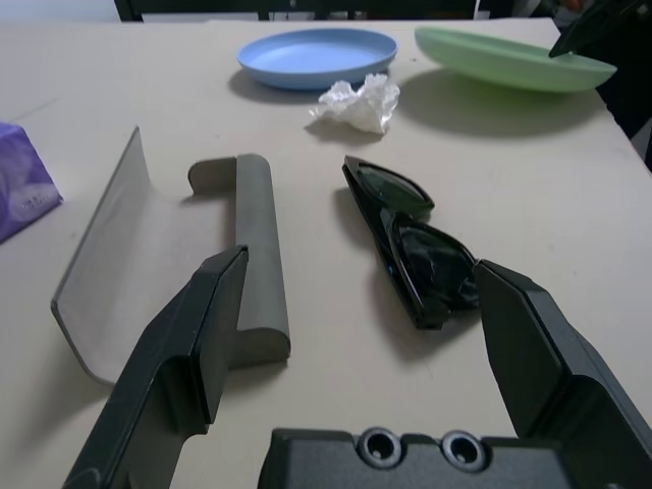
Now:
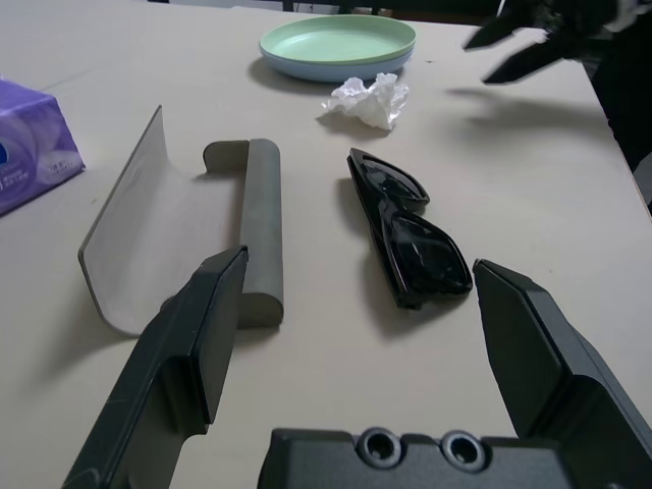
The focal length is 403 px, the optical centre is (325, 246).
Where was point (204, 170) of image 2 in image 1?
[190, 192]
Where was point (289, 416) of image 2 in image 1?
hidden
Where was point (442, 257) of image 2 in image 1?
[457, 267]
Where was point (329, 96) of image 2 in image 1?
[316, 102]
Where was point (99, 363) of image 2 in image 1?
[86, 422]
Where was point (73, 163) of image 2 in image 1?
[49, 196]
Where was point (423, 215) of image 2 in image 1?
[429, 222]
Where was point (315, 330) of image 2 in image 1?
[326, 362]
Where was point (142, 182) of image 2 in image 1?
[122, 213]
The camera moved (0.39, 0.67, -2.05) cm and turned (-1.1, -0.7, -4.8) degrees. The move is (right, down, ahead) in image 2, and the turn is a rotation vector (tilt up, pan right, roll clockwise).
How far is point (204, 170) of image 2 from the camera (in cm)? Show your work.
Same point in image 1: (190, 192)
Lens distortion: small
Without the rotation = (190, 192) rotated by (1.1, 0.7, 4.8) degrees = (200, 173)
Parallax in x = 200 − 204 = -4 px, too small to triangulate
Depth ≈ 32.2 cm
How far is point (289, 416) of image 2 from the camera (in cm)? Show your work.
Same point in image 1: hidden, so can't triangulate
Depth ≈ 17.6 cm
